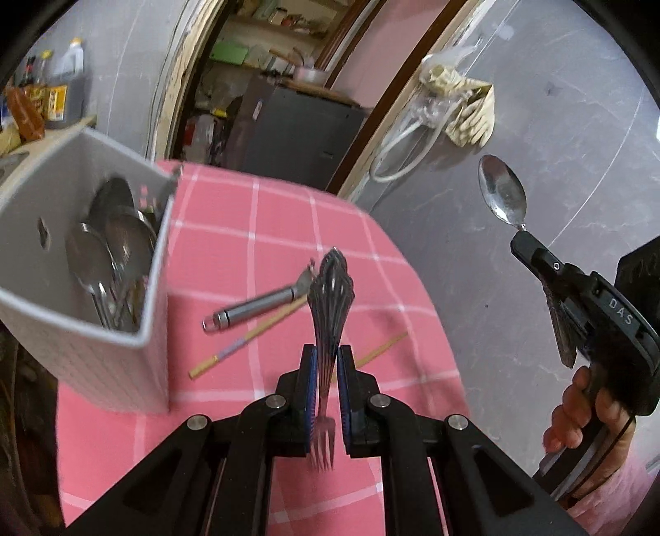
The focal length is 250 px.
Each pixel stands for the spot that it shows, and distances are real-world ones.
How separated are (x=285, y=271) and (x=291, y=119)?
960 mm

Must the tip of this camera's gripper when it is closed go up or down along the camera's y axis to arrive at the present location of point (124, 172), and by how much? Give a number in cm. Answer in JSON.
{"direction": "up", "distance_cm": 10.6}

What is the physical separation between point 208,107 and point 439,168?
166.1cm

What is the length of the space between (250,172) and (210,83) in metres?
1.004

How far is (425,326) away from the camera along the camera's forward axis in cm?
35.8

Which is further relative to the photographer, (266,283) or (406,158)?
(406,158)

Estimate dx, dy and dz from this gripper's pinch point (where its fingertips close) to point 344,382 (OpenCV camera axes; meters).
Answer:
(0.007, 0.002, -0.037)

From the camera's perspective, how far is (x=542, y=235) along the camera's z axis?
0.473 m

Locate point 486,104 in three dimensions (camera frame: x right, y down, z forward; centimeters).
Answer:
(46.3, -53.1, 47.8)

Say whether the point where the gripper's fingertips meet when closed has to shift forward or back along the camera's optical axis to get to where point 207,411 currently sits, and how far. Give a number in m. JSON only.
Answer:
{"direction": "forward", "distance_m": 0.042}

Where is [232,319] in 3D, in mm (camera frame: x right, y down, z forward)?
(-91, 31, 234)

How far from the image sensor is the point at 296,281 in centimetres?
31.1

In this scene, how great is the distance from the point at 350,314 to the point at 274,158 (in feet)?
3.436

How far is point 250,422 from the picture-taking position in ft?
0.216

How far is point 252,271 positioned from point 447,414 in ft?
1.018

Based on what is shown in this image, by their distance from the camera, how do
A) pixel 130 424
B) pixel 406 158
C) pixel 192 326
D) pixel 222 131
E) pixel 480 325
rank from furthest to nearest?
1. pixel 222 131
2. pixel 406 158
3. pixel 480 325
4. pixel 192 326
5. pixel 130 424

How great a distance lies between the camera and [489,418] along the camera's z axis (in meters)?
0.564

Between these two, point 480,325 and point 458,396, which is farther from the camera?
point 480,325

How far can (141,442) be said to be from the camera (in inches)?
4.98

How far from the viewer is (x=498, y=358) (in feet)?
1.886

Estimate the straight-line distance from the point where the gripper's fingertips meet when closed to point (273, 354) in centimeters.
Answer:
12.4

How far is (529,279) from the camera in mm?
510

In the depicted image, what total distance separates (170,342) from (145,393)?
0.095 meters

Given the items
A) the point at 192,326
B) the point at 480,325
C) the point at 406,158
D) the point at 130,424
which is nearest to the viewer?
the point at 130,424

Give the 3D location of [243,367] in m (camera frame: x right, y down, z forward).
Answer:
(-0.075, 0.073, 0.215)

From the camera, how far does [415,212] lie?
840 mm
